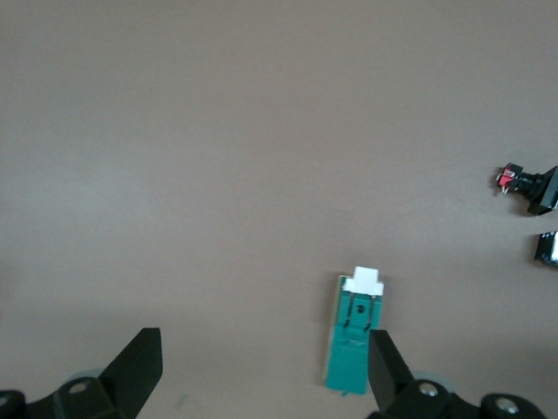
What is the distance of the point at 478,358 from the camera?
1.276 ft

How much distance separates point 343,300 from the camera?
0.36 meters

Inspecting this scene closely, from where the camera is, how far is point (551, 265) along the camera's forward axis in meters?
0.40

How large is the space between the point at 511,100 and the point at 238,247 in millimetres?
378

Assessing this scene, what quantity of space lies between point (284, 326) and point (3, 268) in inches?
13.93

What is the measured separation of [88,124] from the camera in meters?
0.46

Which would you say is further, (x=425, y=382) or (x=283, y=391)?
(x=283, y=391)

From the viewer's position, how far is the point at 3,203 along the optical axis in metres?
0.45

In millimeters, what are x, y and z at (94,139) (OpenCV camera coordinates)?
(-235, -89, 457)

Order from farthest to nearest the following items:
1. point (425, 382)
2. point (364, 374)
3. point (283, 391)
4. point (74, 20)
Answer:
1. point (74, 20)
2. point (283, 391)
3. point (364, 374)
4. point (425, 382)

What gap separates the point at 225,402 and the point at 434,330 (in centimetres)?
25.2

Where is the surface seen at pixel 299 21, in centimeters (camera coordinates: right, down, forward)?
(2.6, -24.3, 46.0)

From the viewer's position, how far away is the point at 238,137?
17.52 inches

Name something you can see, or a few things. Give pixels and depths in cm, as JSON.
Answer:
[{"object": "switch", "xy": [357, 336], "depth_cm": 37.3}]

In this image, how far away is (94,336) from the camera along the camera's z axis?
16.55 inches

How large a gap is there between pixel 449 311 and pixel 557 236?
14.3 cm

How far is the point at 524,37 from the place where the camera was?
0.44 metres
